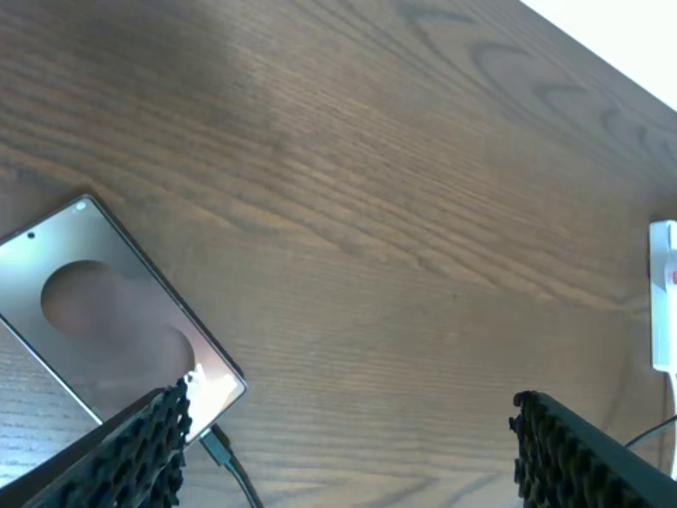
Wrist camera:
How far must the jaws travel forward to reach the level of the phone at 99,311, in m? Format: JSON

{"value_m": 0.161}

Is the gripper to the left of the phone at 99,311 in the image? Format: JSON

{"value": false}

